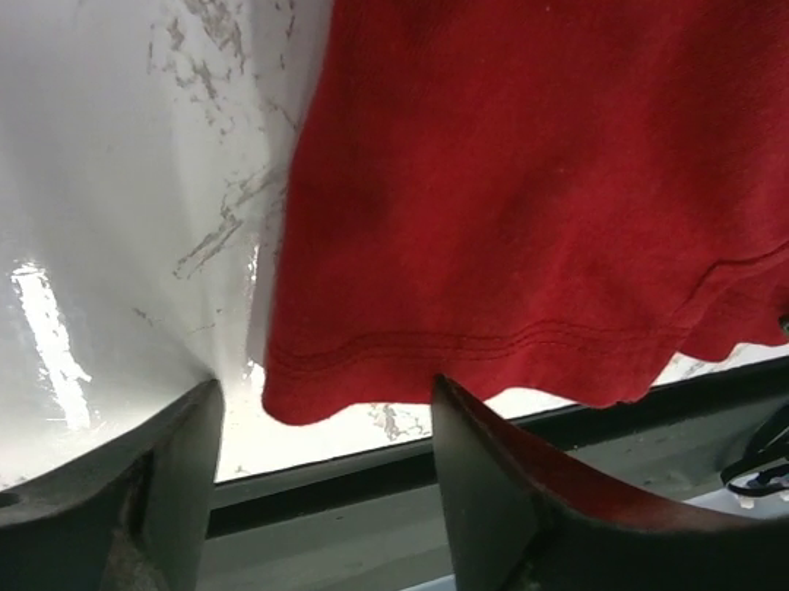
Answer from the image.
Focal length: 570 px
Judging by eye, the red cloth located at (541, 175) is 12.2cm from the camera.
The horizontal offset in the image from the tool tip to the red cloth is 4.7cm to the right.
